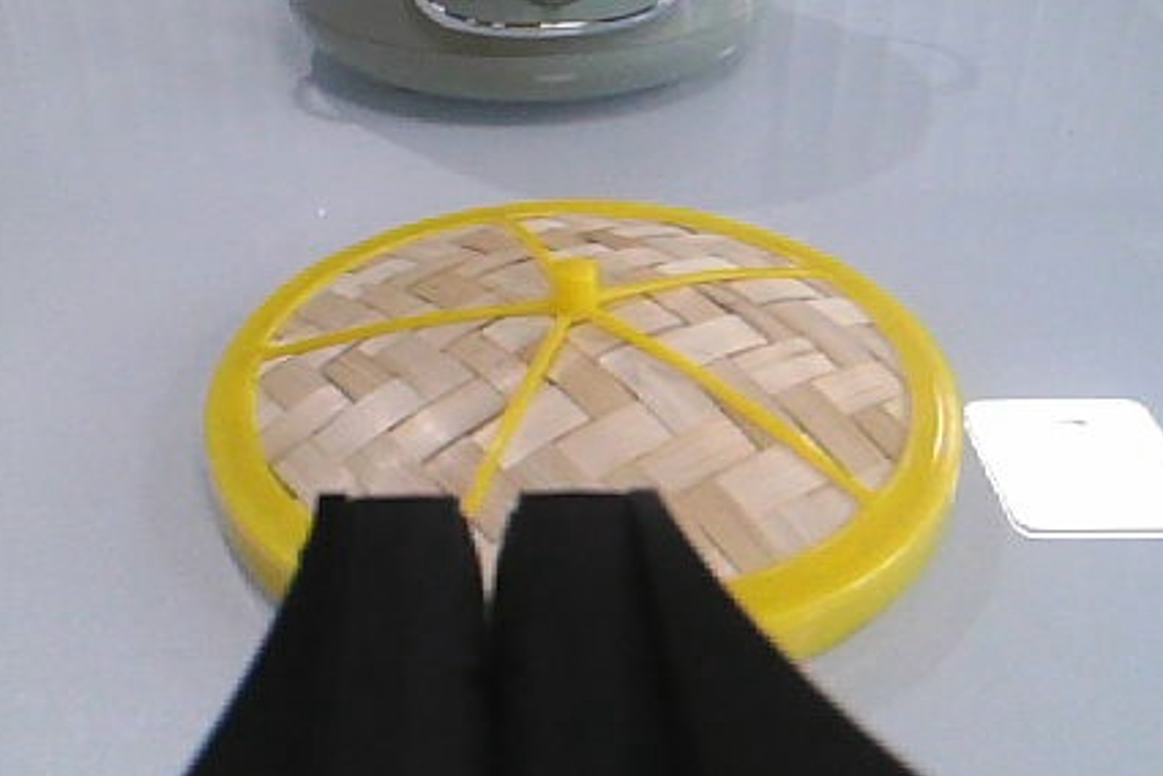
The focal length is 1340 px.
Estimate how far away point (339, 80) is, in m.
0.660
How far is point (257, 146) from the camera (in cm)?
59.7
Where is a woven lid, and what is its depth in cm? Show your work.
Pixel: (487, 356)
Edges: (222, 368), (957, 457)
Span in the image = √((957 − 222)² + (457 − 368)²) = 740 px
Actual span ≈ 21.1 cm
Distance from the camera = focal length × actual span / span in the image = 1340 × 21.1 / 740 = 38.2 cm
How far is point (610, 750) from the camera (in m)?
0.081
